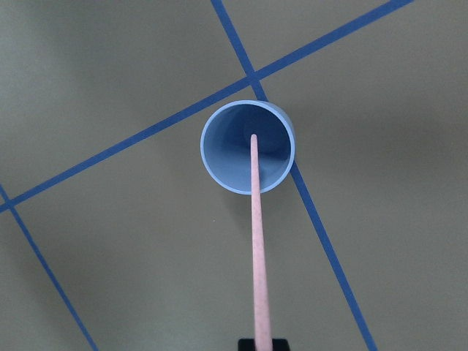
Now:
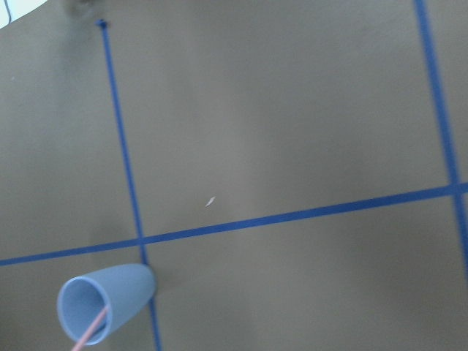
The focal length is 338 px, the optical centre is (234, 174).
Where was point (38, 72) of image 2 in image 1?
out of view
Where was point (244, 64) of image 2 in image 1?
out of view
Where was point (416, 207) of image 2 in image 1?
out of view
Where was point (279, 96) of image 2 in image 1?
out of view
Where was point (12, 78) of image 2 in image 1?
out of view
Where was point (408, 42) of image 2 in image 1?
out of view
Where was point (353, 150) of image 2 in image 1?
out of view
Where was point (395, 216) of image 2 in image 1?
out of view
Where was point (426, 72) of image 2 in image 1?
out of view
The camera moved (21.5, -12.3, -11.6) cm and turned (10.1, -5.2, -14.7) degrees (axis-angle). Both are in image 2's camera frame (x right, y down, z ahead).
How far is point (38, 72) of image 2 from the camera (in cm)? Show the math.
In image 1: out of view, so can't triangulate
Estimated depth ~ 55.0 cm
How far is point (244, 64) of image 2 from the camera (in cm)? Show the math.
In image 1: out of view, so can't triangulate
Estimated depth ~ 42.2 cm
